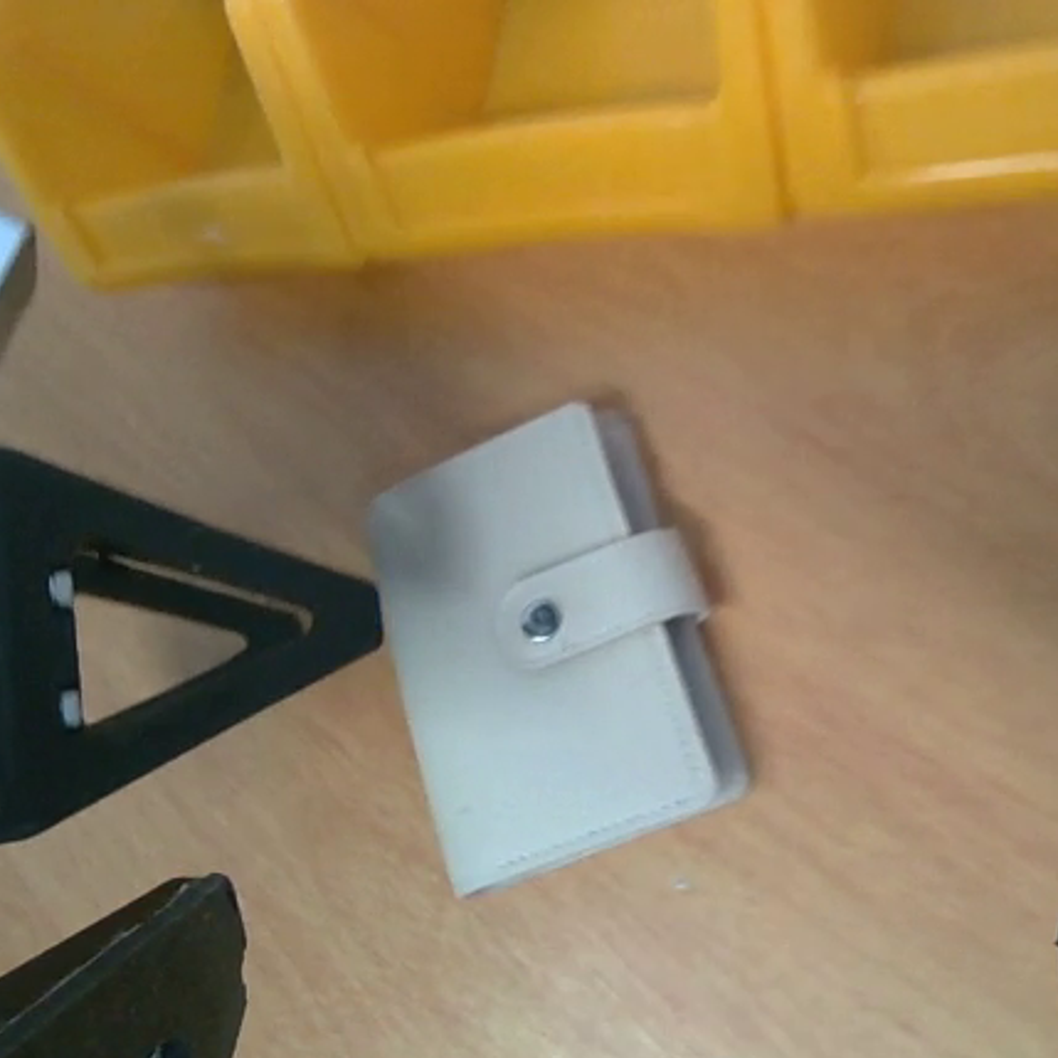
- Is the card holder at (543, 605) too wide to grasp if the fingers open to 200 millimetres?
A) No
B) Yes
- A)
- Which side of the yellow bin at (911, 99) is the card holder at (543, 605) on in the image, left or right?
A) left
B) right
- A)
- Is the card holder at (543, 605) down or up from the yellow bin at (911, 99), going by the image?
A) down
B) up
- A)
